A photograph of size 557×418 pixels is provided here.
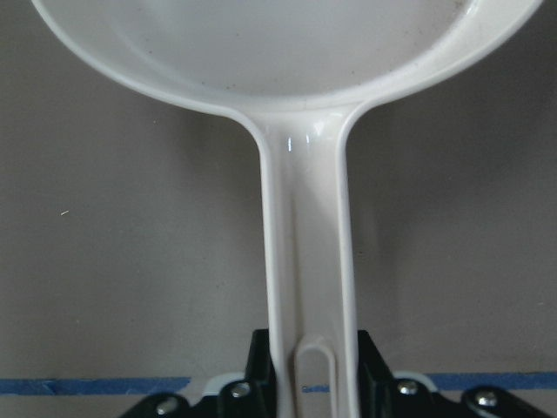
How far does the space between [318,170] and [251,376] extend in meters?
0.075

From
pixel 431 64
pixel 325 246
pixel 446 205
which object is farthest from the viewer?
pixel 446 205

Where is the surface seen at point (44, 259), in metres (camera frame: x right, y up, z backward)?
(-0.131, -0.028, -0.225)

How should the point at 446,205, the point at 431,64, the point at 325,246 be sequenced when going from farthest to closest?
the point at 446,205
the point at 431,64
the point at 325,246

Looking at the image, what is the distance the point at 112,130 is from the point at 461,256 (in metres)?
0.197

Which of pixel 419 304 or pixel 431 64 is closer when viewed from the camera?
pixel 431 64

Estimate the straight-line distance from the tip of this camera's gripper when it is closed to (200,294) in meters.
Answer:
0.085

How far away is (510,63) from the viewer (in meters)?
0.203

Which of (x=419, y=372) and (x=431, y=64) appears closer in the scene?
(x=431, y=64)

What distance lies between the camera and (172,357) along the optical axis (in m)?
0.227

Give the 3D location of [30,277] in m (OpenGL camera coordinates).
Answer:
(-0.140, -0.038, -0.226)

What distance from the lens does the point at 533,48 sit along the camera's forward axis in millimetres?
201

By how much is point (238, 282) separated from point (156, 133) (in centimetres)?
9.1

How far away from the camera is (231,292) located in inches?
8.74

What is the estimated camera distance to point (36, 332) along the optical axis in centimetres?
22.9

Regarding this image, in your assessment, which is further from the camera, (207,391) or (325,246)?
(207,391)

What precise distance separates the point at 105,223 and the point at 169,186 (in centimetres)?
4.1

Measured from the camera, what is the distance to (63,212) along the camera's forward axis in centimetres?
22.1

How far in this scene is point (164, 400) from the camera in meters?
0.105

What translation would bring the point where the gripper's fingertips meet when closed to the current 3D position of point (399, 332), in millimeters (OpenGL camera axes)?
(53, -9, -60)

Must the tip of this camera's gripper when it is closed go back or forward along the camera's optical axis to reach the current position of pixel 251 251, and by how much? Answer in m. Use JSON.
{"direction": "forward", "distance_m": 0.059}

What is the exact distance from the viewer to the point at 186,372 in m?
0.228

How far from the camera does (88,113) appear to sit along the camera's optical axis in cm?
21.5

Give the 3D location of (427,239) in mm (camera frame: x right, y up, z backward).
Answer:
(78, -16, -214)

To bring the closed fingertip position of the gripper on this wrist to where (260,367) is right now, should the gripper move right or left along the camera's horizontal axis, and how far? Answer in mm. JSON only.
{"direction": "left", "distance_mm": 18}

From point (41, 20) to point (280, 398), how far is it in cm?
21.8

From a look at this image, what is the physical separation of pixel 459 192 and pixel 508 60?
0.070 meters
